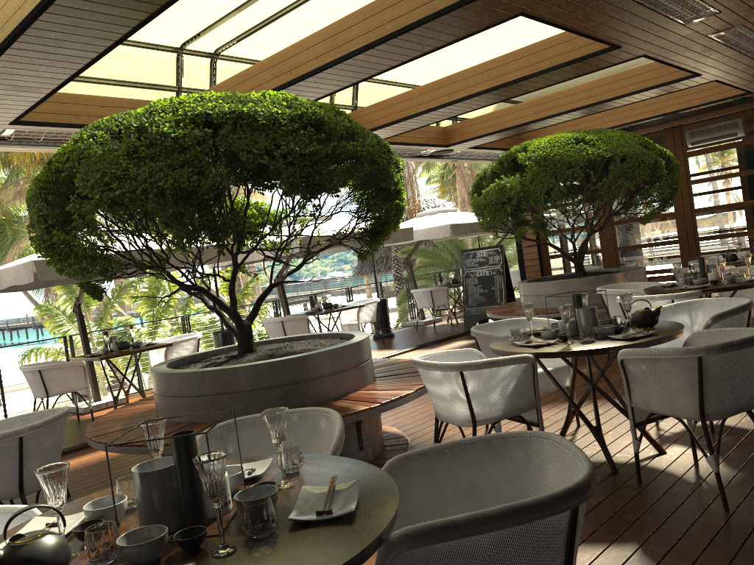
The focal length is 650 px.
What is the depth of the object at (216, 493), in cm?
152.8
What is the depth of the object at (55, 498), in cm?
163.4
